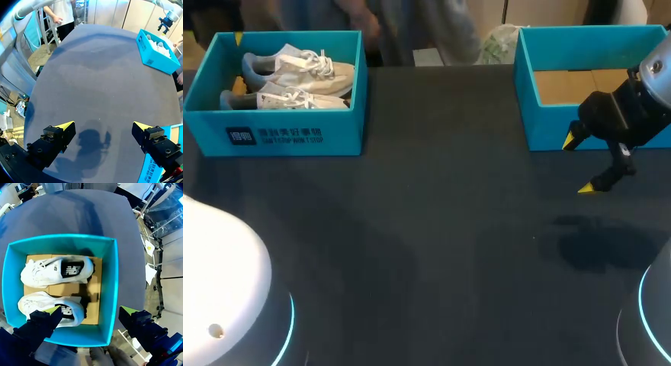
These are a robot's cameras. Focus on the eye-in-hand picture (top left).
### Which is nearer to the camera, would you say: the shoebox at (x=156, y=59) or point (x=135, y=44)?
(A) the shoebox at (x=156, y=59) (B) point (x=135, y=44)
A

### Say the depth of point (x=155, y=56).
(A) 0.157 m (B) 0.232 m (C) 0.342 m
C

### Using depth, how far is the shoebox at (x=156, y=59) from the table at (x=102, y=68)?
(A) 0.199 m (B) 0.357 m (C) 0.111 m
B

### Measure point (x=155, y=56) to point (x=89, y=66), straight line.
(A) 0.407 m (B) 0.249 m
A

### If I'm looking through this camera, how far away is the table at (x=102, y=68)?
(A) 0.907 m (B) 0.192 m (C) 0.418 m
C

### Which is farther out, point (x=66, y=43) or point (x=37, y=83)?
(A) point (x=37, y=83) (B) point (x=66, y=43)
B

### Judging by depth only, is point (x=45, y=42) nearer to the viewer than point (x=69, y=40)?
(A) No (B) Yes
A

